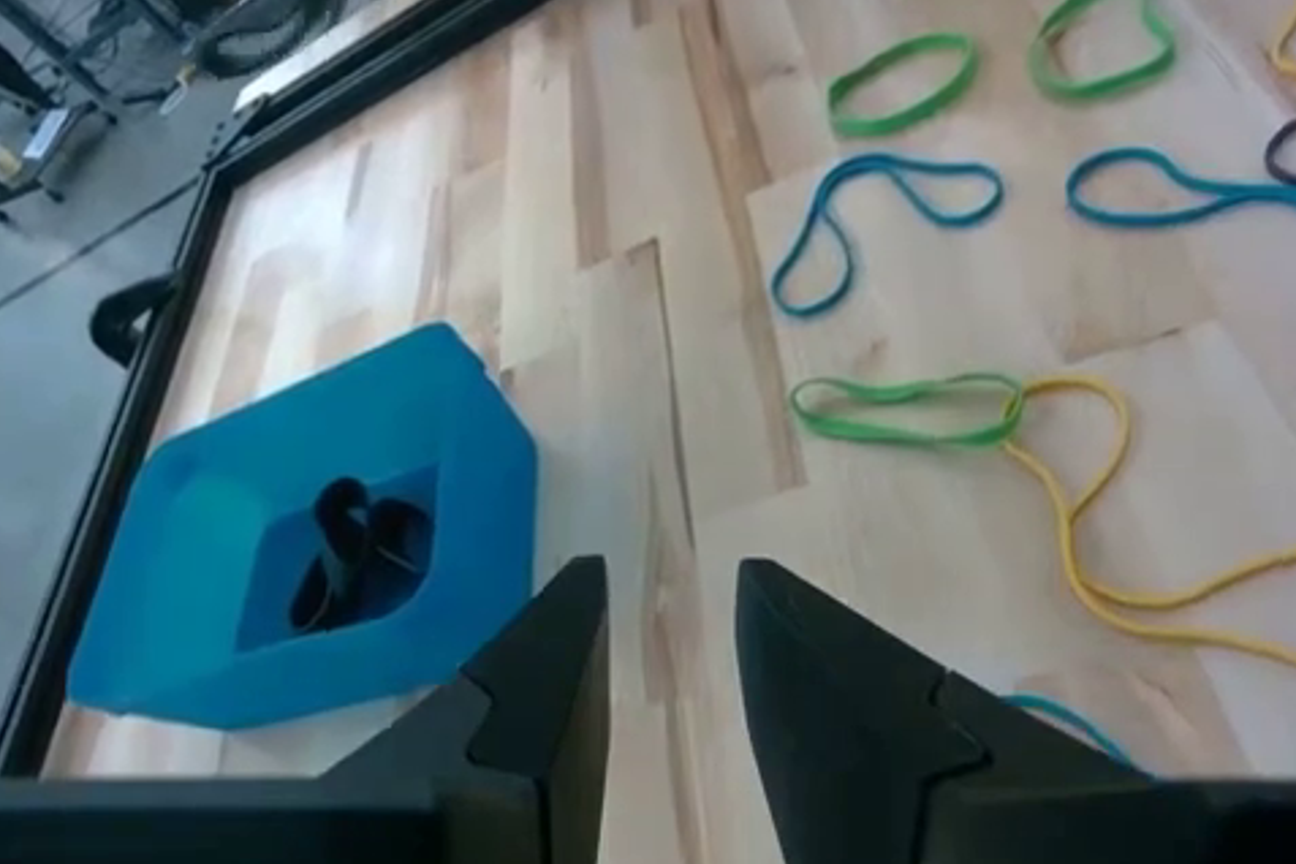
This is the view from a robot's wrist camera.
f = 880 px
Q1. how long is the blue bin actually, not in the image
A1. 0.204 m

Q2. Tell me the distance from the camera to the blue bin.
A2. 0.409 m

